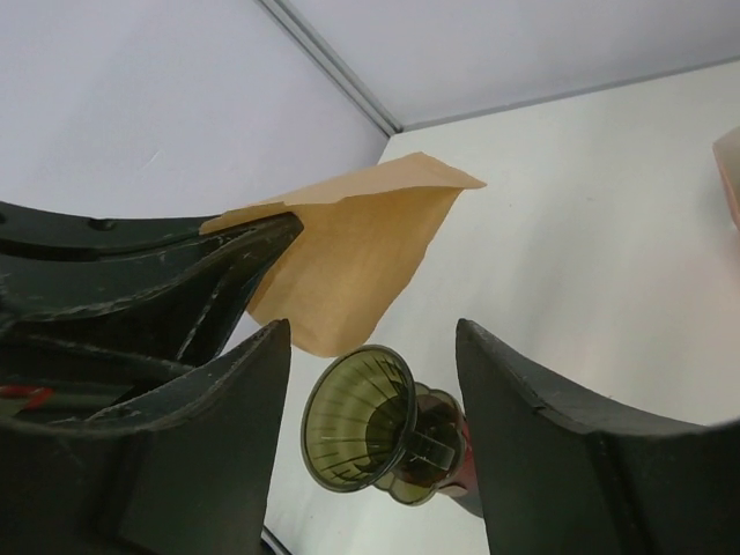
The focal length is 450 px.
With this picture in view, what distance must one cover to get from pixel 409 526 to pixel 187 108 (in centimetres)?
66.0

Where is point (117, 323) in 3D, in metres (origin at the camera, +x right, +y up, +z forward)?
(-0.088, -0.015, 0.153)

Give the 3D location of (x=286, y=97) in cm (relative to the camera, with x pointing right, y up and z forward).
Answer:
(-15.8, 32.4, 79.8)

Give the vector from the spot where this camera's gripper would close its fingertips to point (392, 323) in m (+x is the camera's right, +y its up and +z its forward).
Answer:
(0.026, -0.044, 0.496)

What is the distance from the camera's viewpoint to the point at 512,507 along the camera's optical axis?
88 millimetres

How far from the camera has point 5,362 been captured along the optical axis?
116 mm

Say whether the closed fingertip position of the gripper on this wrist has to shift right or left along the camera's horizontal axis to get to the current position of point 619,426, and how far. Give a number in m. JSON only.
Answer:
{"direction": "right", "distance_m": 0.037}

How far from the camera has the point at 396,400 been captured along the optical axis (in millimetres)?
371

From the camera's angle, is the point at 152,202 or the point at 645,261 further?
the point at 152,202

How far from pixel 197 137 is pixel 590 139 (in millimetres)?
574

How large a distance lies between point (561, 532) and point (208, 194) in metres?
0.75

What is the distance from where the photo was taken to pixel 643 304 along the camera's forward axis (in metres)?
0.43

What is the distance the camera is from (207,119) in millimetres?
718

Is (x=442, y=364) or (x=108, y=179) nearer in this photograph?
(x=442, y=364)

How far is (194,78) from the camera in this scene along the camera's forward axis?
698 mm

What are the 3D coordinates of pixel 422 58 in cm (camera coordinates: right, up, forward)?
(7.7, 36.0, 72.9)

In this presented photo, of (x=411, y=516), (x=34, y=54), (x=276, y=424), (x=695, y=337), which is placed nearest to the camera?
(x=276, y=424)

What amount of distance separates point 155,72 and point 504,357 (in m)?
0.74

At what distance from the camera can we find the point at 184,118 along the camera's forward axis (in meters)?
0.70

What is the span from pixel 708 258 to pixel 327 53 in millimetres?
683

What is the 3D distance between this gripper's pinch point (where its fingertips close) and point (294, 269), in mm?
73

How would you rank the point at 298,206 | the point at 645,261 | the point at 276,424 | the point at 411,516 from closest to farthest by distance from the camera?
the point at 276,424, the point at 298,206, the point at 645,261, the point at 411,516

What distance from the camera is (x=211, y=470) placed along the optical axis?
0.08 m

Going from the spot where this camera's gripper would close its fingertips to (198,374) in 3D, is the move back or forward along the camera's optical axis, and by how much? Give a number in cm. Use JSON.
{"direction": "back", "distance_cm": 5.0}

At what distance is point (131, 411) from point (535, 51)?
2.265ft

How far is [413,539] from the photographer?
466mm

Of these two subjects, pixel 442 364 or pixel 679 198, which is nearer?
pixel 679 198
